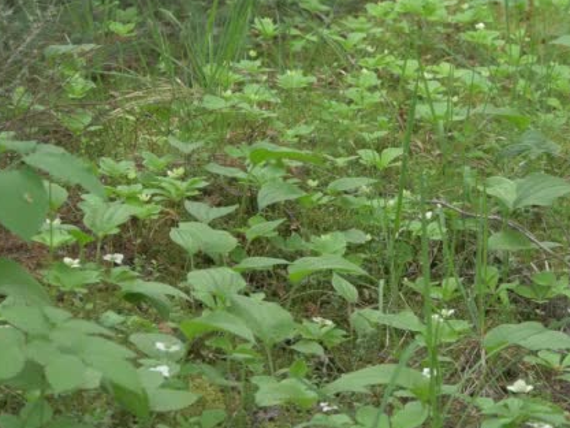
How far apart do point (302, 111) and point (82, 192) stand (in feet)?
3.21

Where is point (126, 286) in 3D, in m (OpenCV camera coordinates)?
(-0.33, 0.15, 2.31)

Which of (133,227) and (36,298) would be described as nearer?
(36,298)

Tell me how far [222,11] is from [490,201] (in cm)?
177

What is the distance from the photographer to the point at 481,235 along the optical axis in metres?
2.72

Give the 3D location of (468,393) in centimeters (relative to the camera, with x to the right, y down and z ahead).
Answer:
(40, 39, 242)

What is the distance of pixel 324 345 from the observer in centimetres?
260

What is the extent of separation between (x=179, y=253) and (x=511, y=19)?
2537 mm

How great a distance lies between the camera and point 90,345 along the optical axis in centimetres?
172

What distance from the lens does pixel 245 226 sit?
3.10 meters

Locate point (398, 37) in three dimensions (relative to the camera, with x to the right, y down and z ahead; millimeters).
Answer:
(488, -759, 4747)

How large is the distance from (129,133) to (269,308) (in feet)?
4.81

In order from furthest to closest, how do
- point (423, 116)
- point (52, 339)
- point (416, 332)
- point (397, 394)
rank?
point (423, 116), point (416, 332), point (397, 394), point (52, 339)

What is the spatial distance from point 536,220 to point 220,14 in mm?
1794

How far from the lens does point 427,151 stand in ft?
12.1

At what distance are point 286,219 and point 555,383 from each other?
0.94m

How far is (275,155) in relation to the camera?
3033mm

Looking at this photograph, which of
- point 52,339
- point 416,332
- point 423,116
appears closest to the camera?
point 52,339

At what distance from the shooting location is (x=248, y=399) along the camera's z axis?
7.37ft

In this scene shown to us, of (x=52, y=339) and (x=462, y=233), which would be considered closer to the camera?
(x=52, y=339)

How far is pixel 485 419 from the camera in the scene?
223 cm

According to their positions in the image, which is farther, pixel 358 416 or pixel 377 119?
pixel 377 119

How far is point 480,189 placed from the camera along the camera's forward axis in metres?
3.18
